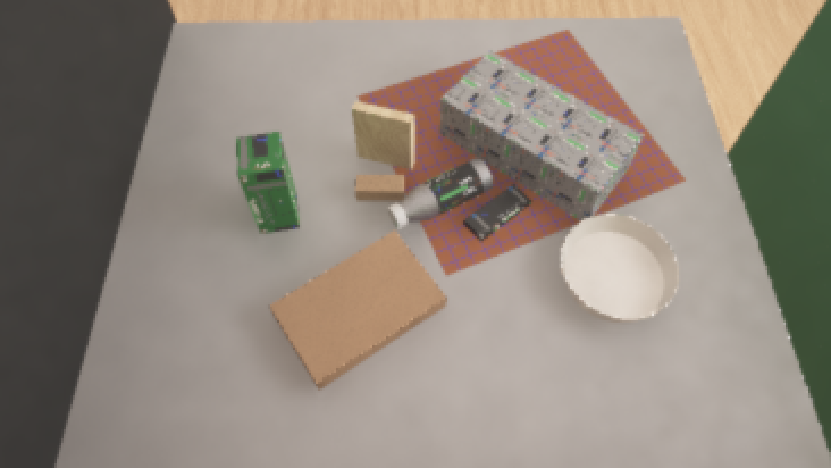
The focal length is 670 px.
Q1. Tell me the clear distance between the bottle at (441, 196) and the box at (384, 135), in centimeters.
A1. About 4.3 cm

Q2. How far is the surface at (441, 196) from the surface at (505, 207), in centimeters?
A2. About 9.0 cm

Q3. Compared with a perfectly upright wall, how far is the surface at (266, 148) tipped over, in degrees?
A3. About 89 degrees

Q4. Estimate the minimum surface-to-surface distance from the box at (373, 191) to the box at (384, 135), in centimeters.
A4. About 2.6 cm

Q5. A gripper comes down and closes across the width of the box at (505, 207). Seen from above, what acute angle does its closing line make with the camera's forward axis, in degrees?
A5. About 39 degrees

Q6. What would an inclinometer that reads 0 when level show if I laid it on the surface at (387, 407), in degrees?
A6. About 0 degrees

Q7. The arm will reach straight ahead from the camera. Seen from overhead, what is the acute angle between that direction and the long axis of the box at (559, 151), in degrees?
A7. About 51 degrees

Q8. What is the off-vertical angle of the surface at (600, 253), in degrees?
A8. About 90 degrees

